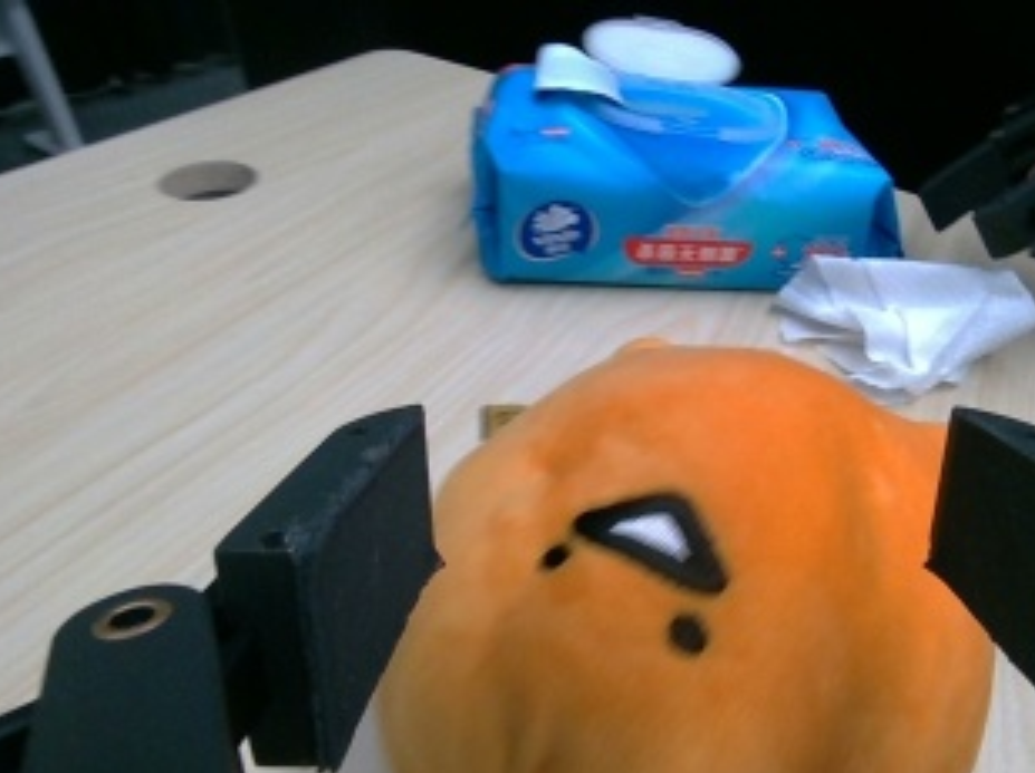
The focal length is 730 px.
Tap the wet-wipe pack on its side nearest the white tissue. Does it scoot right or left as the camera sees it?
left
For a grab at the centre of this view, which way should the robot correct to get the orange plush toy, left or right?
right
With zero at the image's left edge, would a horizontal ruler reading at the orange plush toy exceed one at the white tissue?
no
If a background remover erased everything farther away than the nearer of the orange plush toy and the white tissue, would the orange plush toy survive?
yes
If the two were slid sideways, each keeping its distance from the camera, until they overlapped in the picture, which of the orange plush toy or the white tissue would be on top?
the orange plush toy
